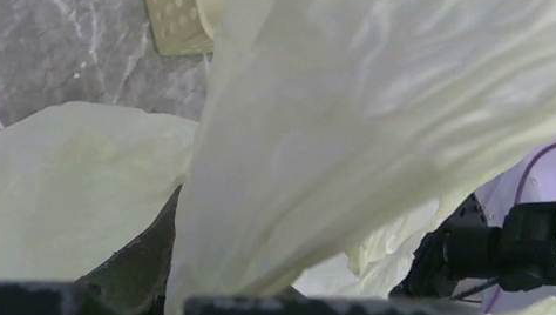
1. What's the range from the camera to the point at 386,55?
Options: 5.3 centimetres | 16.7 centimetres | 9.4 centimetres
9.4 centimetres
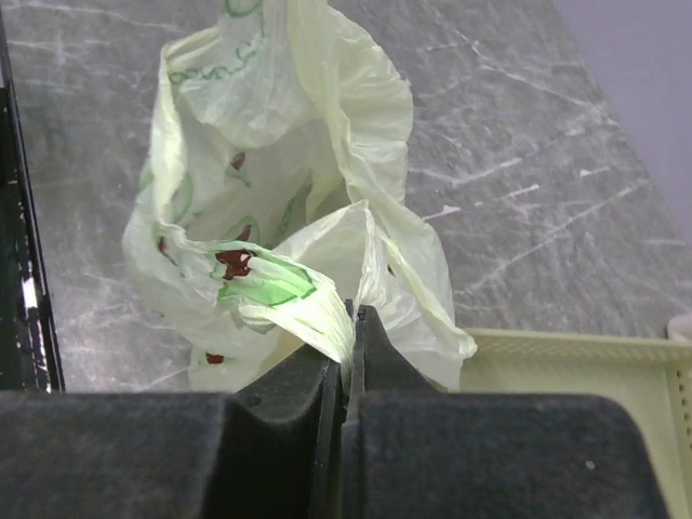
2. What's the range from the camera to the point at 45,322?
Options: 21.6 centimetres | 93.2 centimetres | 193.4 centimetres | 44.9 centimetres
44.9 centimetres
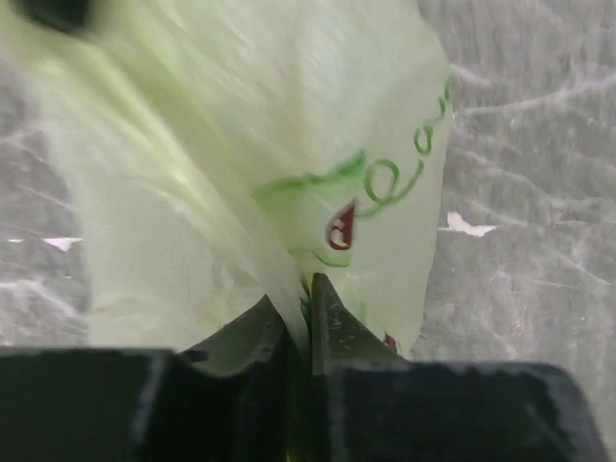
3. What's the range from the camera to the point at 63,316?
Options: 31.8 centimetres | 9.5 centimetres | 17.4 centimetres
31.8 centimetres
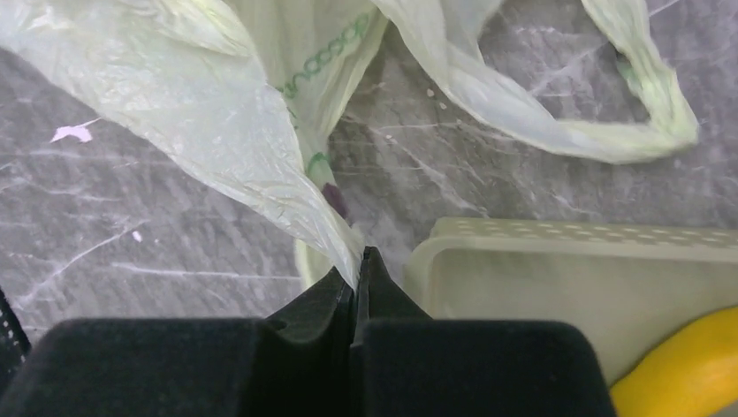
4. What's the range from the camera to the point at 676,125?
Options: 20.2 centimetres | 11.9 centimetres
20.2 centimetres
